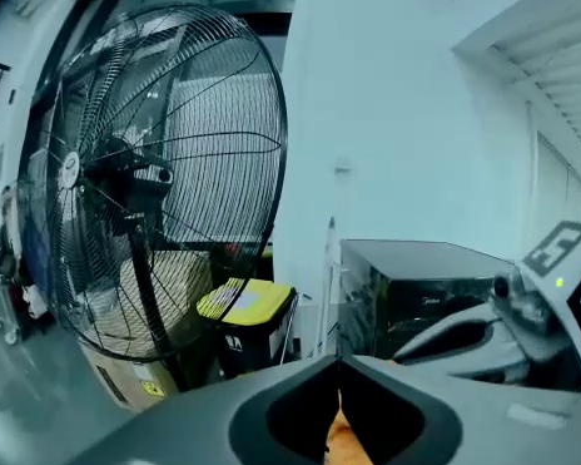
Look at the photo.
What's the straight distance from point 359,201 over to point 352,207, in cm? 5.7 cm.
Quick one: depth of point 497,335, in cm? 7.1 cm.
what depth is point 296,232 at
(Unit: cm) 104.4 cm.
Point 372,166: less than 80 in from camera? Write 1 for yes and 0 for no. 1
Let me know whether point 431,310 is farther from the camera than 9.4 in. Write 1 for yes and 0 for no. 1
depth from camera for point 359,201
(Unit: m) 1.014 m.
